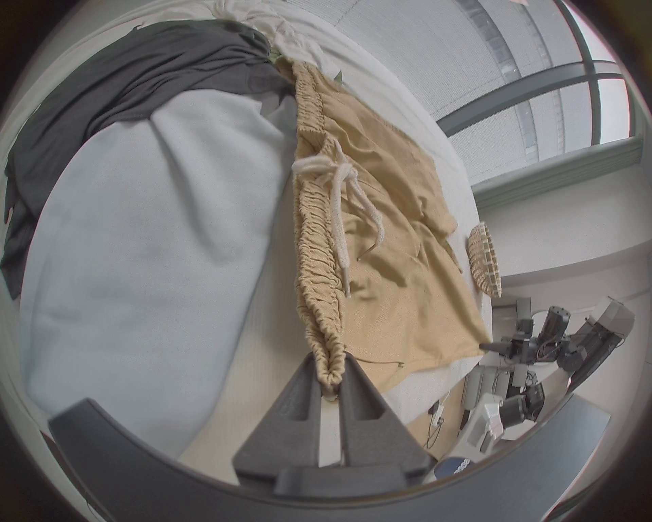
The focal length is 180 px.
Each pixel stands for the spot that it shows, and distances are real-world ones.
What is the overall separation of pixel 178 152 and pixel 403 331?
0.278 meters

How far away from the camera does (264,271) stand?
136mm

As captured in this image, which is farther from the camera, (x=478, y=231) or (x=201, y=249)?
(x=478, y=231)

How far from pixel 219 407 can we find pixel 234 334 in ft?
0.207

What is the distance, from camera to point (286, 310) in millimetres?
140

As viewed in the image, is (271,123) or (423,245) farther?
(423,245)

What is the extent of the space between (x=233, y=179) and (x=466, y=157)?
179.4 cm

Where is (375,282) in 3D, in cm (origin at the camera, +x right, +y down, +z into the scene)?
(5.0, 2.2, 17.3)

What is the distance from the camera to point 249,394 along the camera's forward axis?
0.108 meters

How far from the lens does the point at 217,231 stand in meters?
0.110

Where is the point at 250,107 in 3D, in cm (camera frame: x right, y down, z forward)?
(-6.6, -13.4, 11.4)

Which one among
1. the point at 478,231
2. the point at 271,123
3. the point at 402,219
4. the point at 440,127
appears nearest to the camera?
the point at 271,123

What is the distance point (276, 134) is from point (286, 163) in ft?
0.101

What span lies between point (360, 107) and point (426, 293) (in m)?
0.294

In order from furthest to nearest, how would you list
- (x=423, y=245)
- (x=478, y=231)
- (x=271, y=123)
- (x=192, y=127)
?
(x=478, y=231) > (x=423, y=245) > (x=271, y=123) > (x=192, y=127)

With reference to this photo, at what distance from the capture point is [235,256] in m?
0.117

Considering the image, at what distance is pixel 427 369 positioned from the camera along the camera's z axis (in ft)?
0.814

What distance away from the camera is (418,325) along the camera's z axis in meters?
0.224

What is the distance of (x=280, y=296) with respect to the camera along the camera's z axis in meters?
0.139

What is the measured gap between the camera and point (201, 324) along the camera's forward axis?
9.0 cm

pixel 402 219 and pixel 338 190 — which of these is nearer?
pixel 338 190

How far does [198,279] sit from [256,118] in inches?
5.49

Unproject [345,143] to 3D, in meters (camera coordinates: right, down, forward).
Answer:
(0.020, -0.121, 0.160)
